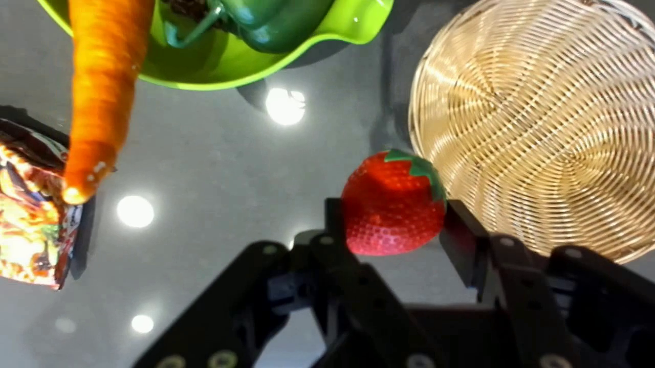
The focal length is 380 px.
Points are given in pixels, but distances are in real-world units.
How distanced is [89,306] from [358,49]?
15.11 inches

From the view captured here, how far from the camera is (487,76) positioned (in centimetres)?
28.5

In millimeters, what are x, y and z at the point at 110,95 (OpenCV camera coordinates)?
(-101, -41, 174)

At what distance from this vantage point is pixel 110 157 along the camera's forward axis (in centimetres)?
16.8

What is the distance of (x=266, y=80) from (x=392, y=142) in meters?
0.115

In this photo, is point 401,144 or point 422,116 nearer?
point 422,116

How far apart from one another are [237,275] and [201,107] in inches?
9.31

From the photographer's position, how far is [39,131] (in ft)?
1.058

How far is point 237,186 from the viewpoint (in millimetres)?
337

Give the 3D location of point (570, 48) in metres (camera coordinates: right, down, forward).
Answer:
(0.170, -0.096, 0.264)

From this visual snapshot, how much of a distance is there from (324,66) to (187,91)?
11.3 centimetres

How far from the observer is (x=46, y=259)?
0.333 metres

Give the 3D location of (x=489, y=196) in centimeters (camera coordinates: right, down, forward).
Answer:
(13.2, 1.0, 30.6)

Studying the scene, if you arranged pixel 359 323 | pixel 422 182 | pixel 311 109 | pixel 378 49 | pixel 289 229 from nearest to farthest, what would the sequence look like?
pixel 359 323 < pixel 422 182 < pixel 378 49 < pixel 311 109 < pixel 289 229

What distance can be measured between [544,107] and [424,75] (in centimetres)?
11.6

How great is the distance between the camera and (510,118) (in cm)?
29.5

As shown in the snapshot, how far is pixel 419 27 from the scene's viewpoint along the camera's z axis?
280 millimetres

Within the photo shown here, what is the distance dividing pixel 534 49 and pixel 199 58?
0.782ft

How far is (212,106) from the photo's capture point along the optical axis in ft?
1.010

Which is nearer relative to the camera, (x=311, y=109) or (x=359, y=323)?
(x=359, y=323)

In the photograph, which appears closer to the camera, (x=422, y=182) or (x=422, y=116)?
(x=422, y=182)

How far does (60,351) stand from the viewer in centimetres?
43.4

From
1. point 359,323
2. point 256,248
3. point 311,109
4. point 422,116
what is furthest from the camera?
point 311,109
